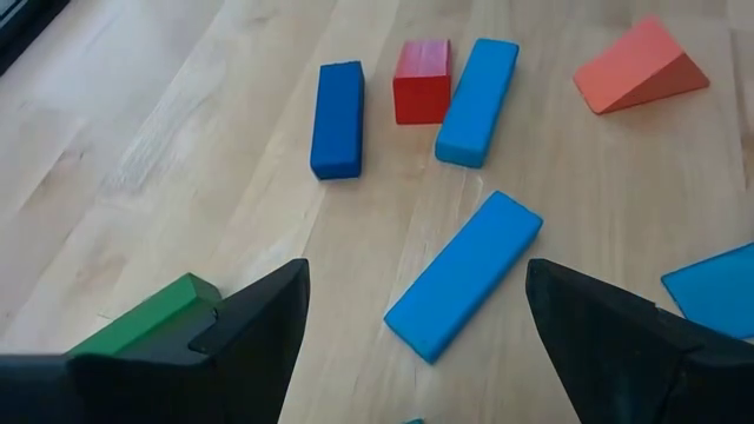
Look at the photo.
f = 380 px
Prompt: Provide the 3D position vector of the blue bar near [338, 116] in the camera's frame, axes x right, y down, z forward, in centimetres.
Response: -2.2, -5.3, 20.4

